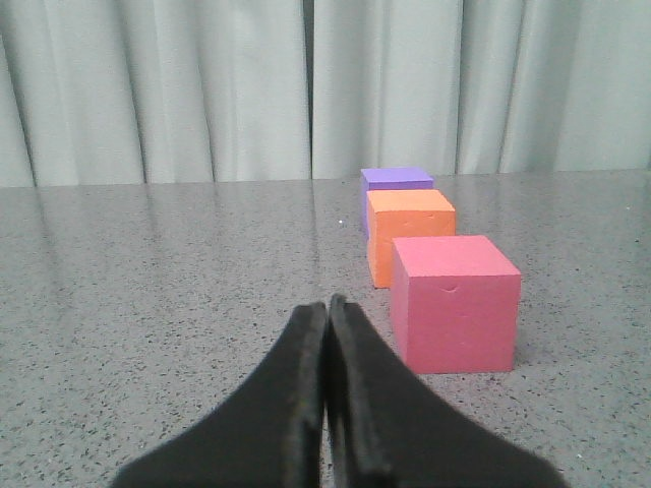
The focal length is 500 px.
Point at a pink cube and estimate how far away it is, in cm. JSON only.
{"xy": [455, 287], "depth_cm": 26.2}
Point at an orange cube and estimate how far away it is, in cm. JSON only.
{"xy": [399, 212], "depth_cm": 36.4}
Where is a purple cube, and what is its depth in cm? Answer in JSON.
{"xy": [376, 178], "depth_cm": 47.3}
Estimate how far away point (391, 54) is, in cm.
67.3
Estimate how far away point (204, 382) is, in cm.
27.5
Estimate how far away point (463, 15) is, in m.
0.67
